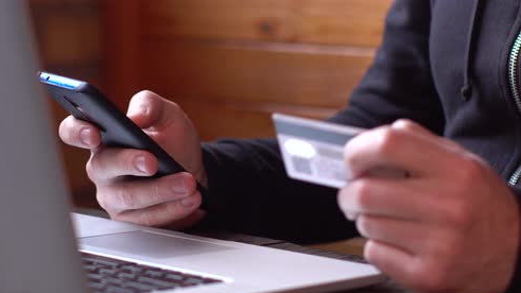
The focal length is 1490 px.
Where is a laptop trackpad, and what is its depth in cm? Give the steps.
Pixel: (150, 244)
Endpoints: (80, 241), (231, 248)
Apparent span = sqrt((231 - 80)^2 + (248 - 241)^2) = 151 px
Physical span ≈ 10.1 cm
Distance from the camera = focal length * physical span / apparent span = 1490 * 10.1 / 151 = 99.7 cm
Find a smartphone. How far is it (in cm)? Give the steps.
Pixel: (109, 121)
Endpoints: (41, 72), (207, 195)
Apparent span = sqrt((207 - 41)^2 + (195 - 72)^2) = 207 px
Physical span ≈ 14.0 cm
Distance from the camera = focal length * physical span / apparent span = 1490 * 14.0 / 207 = 100.8 cm
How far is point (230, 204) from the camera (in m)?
1.165
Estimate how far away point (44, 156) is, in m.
0.773
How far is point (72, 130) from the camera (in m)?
1.059
